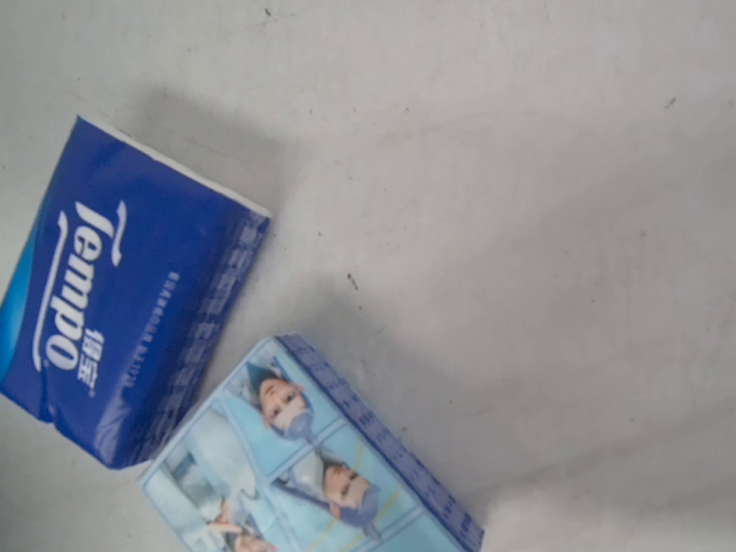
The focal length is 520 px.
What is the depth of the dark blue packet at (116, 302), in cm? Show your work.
Real size ≈ 7.2 cm
Opposite edges: (61, 433), (175, 164)
Size in the image = √((175 − 61)² + (433 − 164)²) = 292 px
Distance = focal length × real size / size in the image = 520 × 7.2 / 292 = 12.8 cm
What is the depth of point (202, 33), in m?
0.16
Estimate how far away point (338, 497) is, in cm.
12.4
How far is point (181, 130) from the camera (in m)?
0.16
